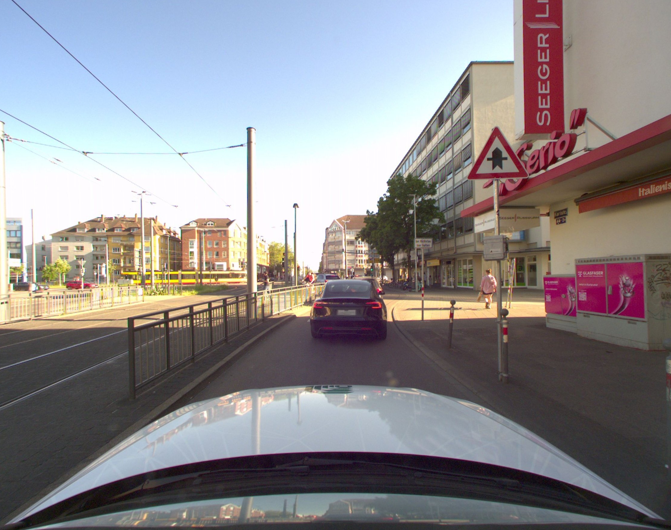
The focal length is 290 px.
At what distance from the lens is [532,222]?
8.41 meters

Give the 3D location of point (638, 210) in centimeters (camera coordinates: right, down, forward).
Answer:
(600, -105, 608)

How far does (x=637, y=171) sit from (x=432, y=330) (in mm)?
5045

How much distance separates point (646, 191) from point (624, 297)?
1.94 meters

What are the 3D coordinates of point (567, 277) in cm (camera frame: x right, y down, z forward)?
(557, 31, 724)

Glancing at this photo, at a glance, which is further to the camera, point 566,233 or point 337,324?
point 566,233

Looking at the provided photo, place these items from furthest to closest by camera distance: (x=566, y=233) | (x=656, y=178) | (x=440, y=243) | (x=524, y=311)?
(x=440, y=243), (x=524, y=311), (x=566, y=233), (x=656, y=178)

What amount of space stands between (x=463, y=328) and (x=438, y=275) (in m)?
30.1

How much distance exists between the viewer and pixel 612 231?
21.6 ft

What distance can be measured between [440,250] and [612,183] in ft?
90.3

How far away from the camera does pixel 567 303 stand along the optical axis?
7.27 m

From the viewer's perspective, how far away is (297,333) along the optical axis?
300 inches

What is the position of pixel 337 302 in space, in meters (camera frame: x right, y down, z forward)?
(0.02, 0.83, 6.49)

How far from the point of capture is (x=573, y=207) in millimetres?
7496

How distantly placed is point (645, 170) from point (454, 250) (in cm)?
2539

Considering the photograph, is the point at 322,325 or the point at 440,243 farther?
the point at 440,243

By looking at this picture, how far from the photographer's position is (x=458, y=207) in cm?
2930

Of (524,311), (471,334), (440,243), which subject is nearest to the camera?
(471,334)

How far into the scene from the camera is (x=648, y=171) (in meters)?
5.75

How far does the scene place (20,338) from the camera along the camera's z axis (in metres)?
6.89

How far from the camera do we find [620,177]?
6058 millimetres

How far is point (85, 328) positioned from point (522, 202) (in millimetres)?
12703
